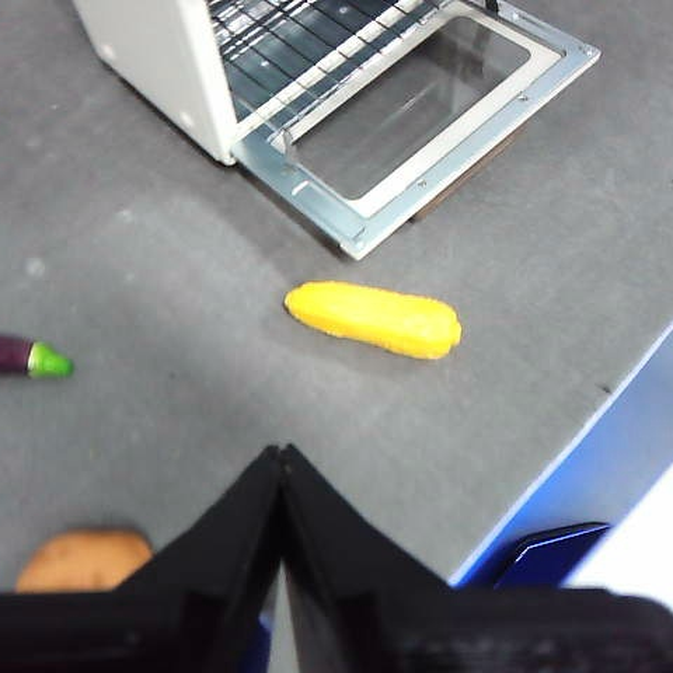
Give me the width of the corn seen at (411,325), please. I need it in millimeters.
41 millimeters.
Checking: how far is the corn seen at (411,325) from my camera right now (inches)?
18.1 inches.
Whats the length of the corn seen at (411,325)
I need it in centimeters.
13.5 centimeters.
